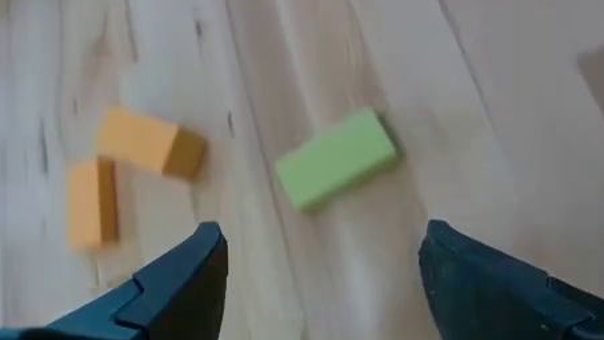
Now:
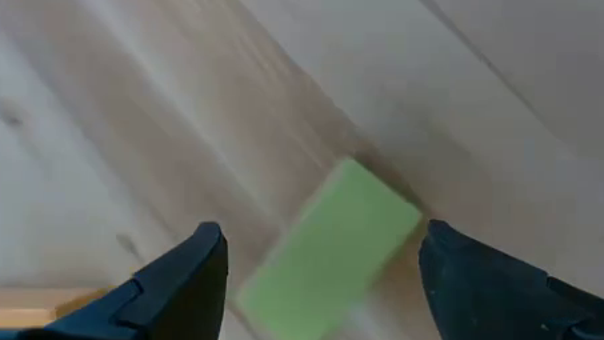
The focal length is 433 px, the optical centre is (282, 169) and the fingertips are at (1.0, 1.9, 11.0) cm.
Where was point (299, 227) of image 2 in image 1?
[324, 137]
